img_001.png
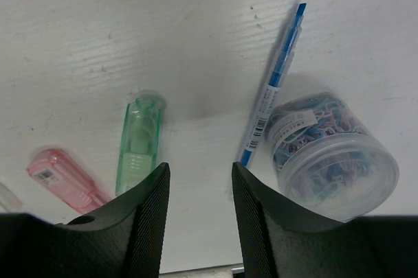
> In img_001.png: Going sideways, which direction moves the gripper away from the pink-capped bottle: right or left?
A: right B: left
A
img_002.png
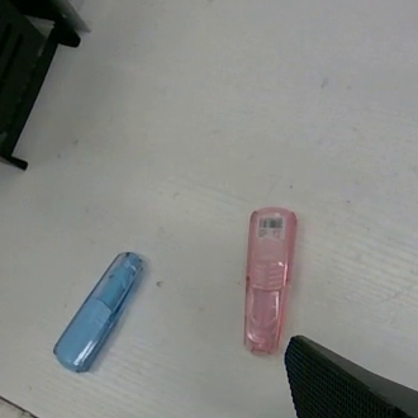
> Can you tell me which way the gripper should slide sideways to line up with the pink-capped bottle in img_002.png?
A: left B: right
B
